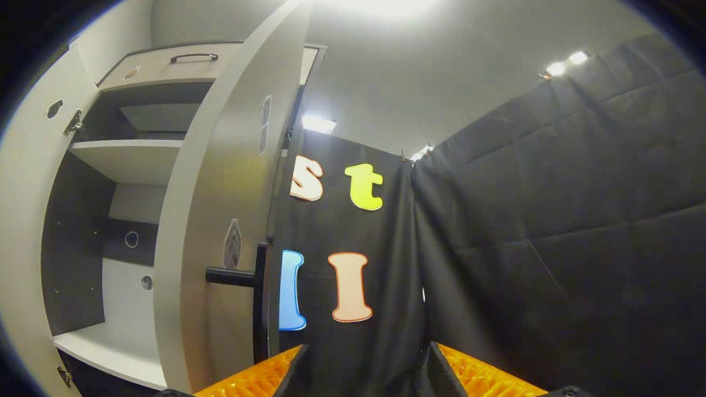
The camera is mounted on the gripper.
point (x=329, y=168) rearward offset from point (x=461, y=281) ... 30.8 cm.
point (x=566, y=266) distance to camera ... 49.0 cm.
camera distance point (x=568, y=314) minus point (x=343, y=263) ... -55.7 cm.
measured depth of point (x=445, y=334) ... 82.5 cm.
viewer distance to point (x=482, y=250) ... 81.1 cm.
